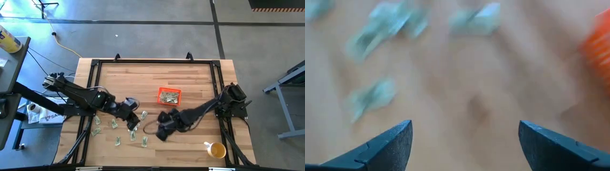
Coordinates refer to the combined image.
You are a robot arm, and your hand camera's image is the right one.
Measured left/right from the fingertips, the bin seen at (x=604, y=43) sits 6 inches to the right.
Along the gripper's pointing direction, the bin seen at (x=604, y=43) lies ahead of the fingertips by 3 inches.
